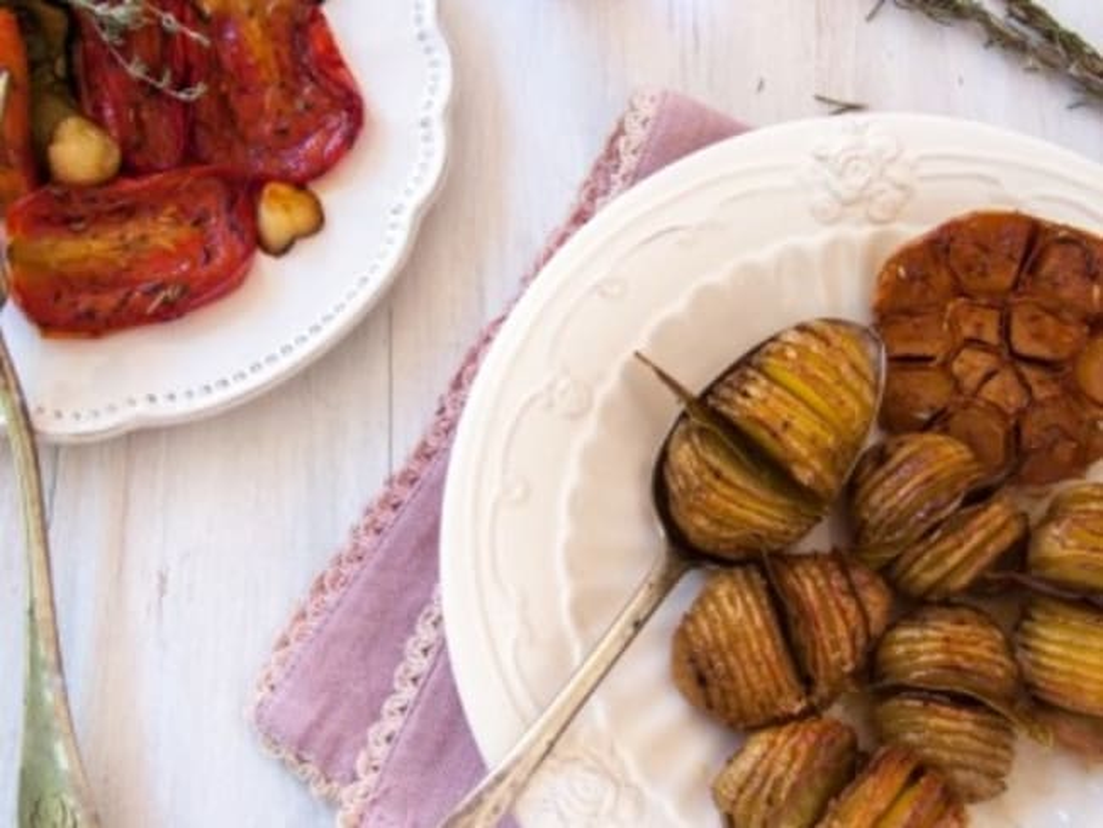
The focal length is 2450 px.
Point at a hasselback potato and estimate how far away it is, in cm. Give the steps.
Location: (771, 440)
Opposite edges: (684, 542), (864, 328)
Span in pixels = √((864 − 684)² + (542 − 328)²) = 280 px
True span ≈ 6.5 cm
Depth = focal length × true span ÷ span in pixels = 2450 × 6.5 ÷ 280 = 56.9 cm
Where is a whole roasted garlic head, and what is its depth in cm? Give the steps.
Location: (1000, 341)
Opposite edges: (952, 219), (1054, 481)
Span in pixels = √((1054 − 952)² + (481 − 219)²) = 281 px
True span ≈ 6.7 cm
Depth = focal length × true span ÷ span in pixels = 2450 × 6.7 ÷ 281 = 58.4 cm
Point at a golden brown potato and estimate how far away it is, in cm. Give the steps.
Location: (737, 654)
Opposite edges: (713, 574), (757, 727)
Span in pixels = √((757 − 713)² + (727 − 574)²) = 159 px
True span ≈ 3.6 cm
Depth = focal length × true span ÷ span in pixels = 2450 × 3.6 ÷ 159 = 55.5 cm
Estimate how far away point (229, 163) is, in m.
0.616
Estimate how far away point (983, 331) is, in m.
0.585
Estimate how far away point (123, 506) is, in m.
0.615
